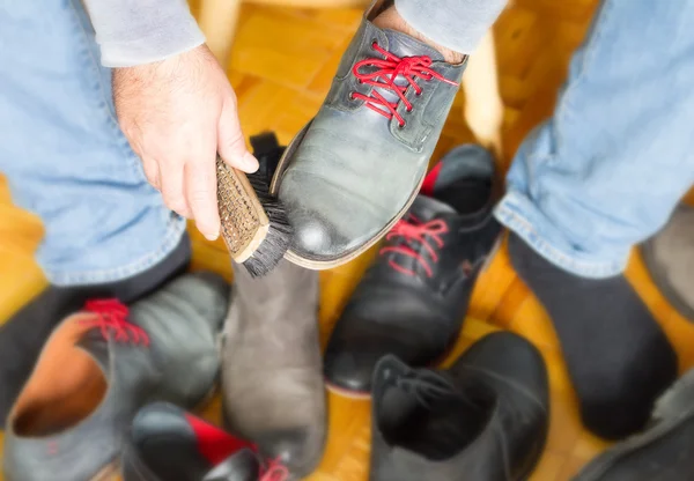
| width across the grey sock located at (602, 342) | 9.2 centimetres. |
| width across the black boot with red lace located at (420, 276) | 10.0 centimetres. |
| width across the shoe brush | 4.7 centimetres. |
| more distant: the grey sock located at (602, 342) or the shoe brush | The grey sock. |
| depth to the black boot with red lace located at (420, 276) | 102.5 centimetres. |
